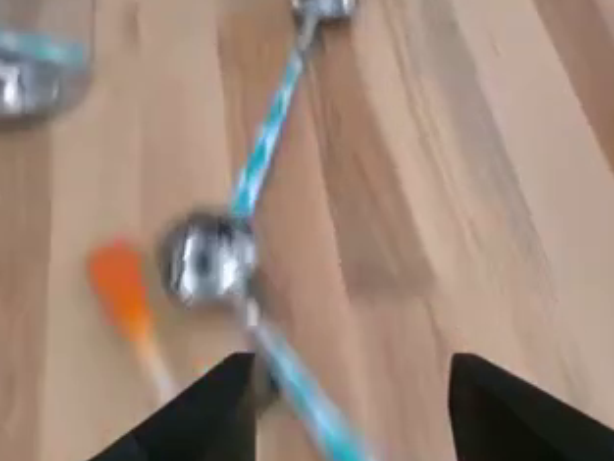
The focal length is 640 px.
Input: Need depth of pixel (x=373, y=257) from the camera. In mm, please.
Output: 274 millimeters
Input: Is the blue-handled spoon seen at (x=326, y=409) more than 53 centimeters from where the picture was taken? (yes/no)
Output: No
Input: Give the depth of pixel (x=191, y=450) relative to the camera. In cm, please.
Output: 6.9 centimeters
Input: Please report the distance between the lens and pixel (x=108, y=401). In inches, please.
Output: 9.7 inches
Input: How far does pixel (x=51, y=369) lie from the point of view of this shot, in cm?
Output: 25.4 centimeters
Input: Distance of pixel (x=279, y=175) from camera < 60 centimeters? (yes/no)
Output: Yes
